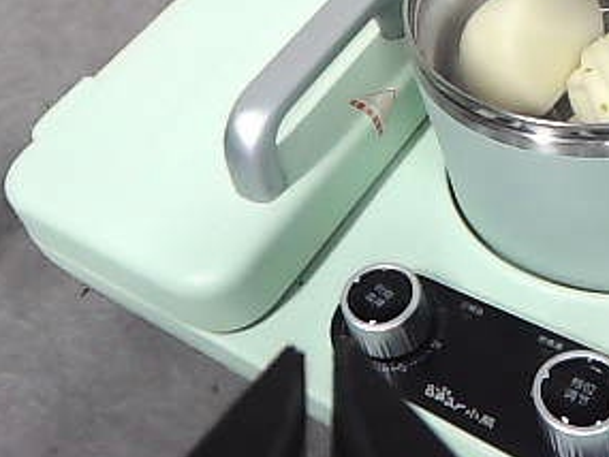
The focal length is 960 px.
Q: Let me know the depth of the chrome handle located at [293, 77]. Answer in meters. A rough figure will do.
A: 0.40 m
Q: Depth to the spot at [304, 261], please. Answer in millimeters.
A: 419 mm
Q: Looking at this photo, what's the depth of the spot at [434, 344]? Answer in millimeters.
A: 378 mm
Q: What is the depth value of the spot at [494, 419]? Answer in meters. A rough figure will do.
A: 0.35 m
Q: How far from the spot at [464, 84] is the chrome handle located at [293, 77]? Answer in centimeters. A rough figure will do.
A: 7 cm
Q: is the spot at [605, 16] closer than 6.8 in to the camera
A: No
